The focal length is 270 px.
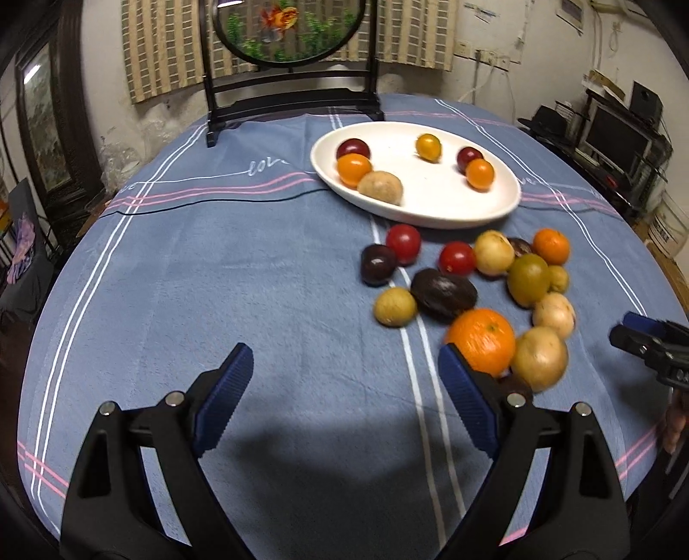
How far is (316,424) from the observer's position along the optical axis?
0.430ft

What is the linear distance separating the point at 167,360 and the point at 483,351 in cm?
20.4

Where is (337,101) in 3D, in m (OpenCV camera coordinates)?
(-0.015, -0.365, 0.476)

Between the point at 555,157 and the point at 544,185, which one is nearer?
the point at 544,185

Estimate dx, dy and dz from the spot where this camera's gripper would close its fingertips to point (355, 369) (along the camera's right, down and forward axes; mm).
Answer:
(7, 24, 24)

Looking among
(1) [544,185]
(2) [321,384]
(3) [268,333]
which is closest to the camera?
(2) [321,384]

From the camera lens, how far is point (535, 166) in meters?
0.365

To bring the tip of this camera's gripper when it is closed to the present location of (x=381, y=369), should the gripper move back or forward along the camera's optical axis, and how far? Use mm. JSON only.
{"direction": "forward", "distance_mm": 25}

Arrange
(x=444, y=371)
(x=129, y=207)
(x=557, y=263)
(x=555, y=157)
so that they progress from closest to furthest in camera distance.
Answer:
(x=444, y=371) → (x=557, y=263) → (x=129, y=207) → (x=555, y=157)

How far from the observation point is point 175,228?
0.241 meters

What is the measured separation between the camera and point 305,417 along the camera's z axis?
0.133 metres

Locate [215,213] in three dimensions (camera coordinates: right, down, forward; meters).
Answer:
(-0.138, -0.064, 0.255)

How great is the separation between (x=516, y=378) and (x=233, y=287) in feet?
0.689

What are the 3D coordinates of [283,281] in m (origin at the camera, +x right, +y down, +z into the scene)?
(-0.047, 0.006, 0.200)

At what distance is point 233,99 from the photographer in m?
0.927

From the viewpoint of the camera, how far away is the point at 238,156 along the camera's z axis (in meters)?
0.356

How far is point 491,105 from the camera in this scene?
1.020 metres

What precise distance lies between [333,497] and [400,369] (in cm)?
8.8

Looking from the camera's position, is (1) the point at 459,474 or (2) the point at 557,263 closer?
(1) the point at 459,474

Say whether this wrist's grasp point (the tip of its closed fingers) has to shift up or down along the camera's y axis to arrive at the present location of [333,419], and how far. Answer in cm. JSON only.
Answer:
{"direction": "down", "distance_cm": 4.7}

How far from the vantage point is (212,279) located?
19.9cm

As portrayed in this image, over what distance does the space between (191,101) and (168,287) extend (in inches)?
46.89

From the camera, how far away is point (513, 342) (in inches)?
5.07

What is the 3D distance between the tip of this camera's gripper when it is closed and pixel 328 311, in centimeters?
5.4

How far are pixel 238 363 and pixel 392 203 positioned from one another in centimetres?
19.7

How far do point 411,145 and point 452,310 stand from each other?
303 mm

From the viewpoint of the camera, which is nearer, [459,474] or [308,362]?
[459,474]
